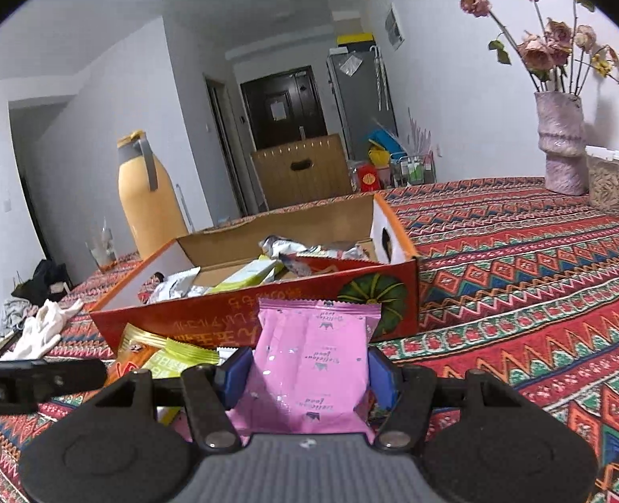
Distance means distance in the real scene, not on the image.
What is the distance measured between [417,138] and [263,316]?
2.362m

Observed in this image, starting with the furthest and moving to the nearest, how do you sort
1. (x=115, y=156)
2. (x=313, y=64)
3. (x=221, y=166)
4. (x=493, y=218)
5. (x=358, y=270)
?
(x=313, y=64) > (x=221, y=166) > (x=115, y=156) > (x=493, y=218) > (x=358, y=270)

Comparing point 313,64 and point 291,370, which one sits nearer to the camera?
point 291,370

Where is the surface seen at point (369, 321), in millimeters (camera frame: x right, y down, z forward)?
(32, 37, 154)

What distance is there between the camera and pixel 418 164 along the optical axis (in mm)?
1823

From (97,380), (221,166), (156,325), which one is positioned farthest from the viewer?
(221,166)

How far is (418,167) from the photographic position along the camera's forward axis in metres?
1.831

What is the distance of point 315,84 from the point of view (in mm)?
4220

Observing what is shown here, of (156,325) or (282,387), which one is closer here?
(282,387)

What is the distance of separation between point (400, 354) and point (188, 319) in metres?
0.176

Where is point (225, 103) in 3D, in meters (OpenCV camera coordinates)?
(-1.163, -2.115, 3.709)

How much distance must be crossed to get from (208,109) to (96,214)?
1.805 m

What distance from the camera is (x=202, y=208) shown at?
281.9 cm

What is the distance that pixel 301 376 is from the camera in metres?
0.119

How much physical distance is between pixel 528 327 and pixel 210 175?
3150mm

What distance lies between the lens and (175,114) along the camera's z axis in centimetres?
245.2

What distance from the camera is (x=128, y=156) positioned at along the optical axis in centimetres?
58.0

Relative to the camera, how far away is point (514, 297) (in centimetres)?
23.4

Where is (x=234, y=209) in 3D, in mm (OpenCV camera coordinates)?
(-908, -524, 3504)

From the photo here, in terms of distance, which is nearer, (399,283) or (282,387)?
(282,387)

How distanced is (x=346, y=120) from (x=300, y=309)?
303.6 centimetres

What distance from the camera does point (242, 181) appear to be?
3.929m

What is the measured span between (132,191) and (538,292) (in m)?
0.744
